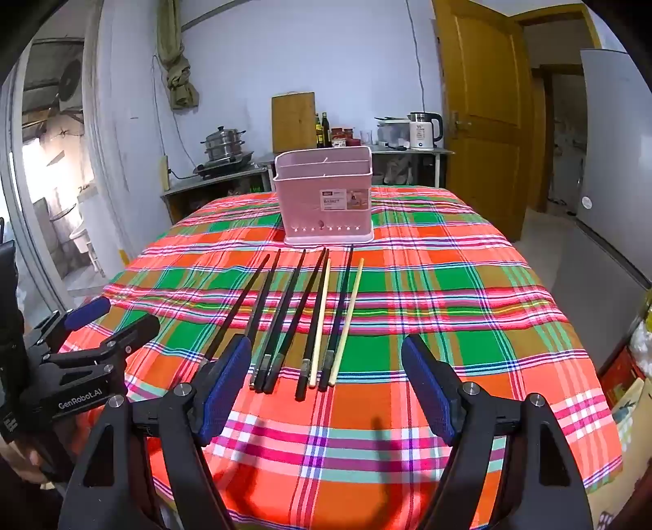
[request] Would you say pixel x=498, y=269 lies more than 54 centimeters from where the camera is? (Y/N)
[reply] N
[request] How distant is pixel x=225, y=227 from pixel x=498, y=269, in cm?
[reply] Estimated: 50.8 centimeters.
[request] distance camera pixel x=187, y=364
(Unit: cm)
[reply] Its depth is about 21.6 centimeters.
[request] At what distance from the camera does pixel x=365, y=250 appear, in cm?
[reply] I'd say 36.9 centimeters.
